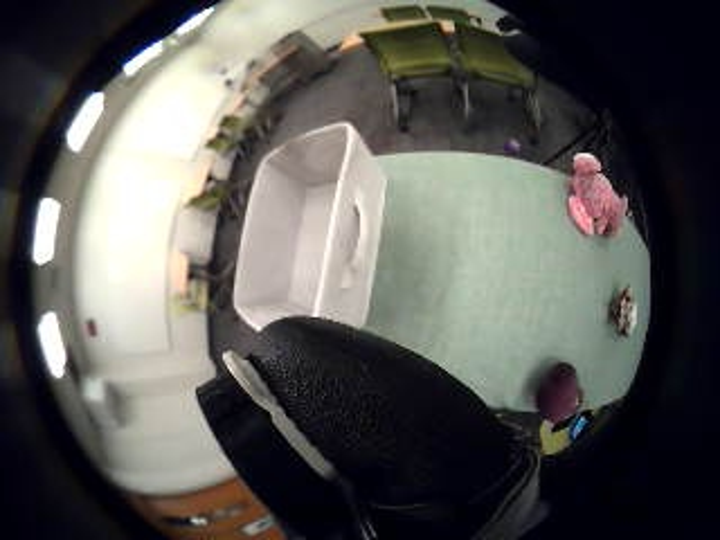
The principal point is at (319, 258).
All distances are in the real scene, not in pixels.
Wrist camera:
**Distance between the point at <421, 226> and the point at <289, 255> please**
roughly 29.3 cm

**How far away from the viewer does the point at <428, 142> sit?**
Around 89.3 cm.

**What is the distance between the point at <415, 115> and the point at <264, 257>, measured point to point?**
My estimate is 146.5 cm.

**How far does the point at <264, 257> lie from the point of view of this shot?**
Its depth is about 36.6 cm.

